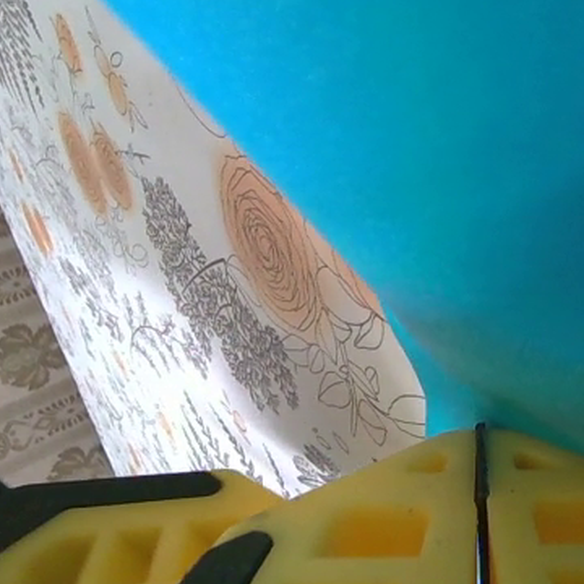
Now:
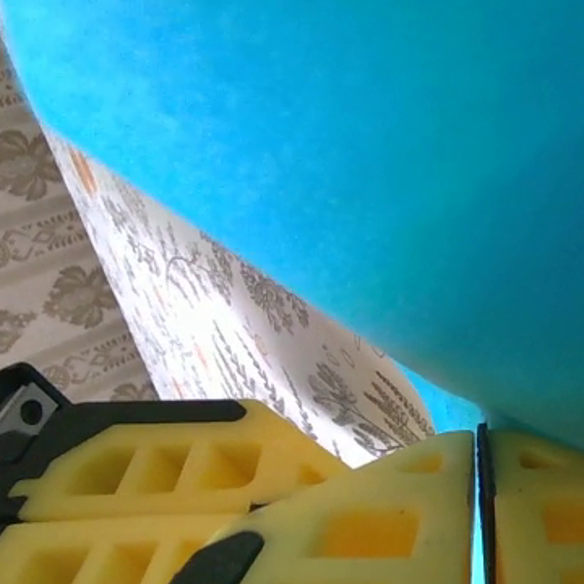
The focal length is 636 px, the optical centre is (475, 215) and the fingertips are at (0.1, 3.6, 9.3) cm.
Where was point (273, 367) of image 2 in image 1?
[252, 444]
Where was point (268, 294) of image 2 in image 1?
[252, 373]
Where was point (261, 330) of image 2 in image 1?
[242, 407]
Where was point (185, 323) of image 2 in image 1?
[149, 391]
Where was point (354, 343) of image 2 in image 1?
[349, 426]
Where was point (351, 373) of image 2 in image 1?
[343, 457]
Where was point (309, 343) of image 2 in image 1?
[297, 424]
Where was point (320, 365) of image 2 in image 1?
[308, 447]
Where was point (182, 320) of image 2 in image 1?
[146, 388]
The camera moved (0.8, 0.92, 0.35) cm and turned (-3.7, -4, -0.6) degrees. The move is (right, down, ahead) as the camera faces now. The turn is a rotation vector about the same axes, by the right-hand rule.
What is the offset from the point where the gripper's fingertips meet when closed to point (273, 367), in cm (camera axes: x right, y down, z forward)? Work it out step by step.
Same point in image 1: (252, 444)
Lens distortion: small
With the camera's turn undone = (252, 444) rotated by (3.7, 4, 0.6) degrees = (303, 392)
Disparity in x = 303 − 273 = 30 px
Pixels from centre = 303 − 475 = -172 px
Depth = (focal length × move right − pixels from centre × move ahead) ÷ disparity = (636 × 0.8 − (-172) × 0.35) ÷ 30 = (508.8 − (-60.2)) ÷ 30 = 569 ÷ 30 = 19.0 cm
Right of the camera = (x − centre x) × depth ÷ focal length = (273 − 475) × 19.0 ÷ 636 = -6.0 cm
Down from the camera = (y − centre y) × depth ÷ focal length = (367 − 215) × 19.0 ÷ 636 = 4.5 cm
From the fingertips = (right, down, depth) − fingertips = (-6.0, 4.5, 19.0) − (0.1, 3.6, 9.3) = (-6.1, 0.9, 9.7) cm
Between the fingers? no
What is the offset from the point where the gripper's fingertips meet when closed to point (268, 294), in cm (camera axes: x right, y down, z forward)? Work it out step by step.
Same point in image 1: (252, 373)
Lens distortion: small
With the camera's turn undone = (252, 373) rotated by (3.7, 4, 0.6) degrees = (302, 325)
Disparity in x = 302 − 268 = 34 px
Pixels from centre = 302 − 475 = -173 px
Depth = (focal length × move right − pixels from centre × move ahead) ÷ disparity = (636 × 0.8 − (-173) × 0.35) ÷ 34 = (508.8 − (-60.55)) ÷ 34 = 569.35 ÷ 34 = 16.7 cm
Right of the camera = (x − centre x) × depth ÷ focal length = (268 − 475) × 16.7 ÷ 636 = -5.4 cm
Down from the camera = (y − centre y) × depth ÷ focal length = (294 − 215) × 16.7 ÷ 636 = 2.1 cm
From the fingertips = (right, down, depth) − fingertips = (-5.4, 2.1, 16.7) − (0.1, 3.6, 9.3) = (-5.5, -1.5, 7.4) cm
Between the fingers? no
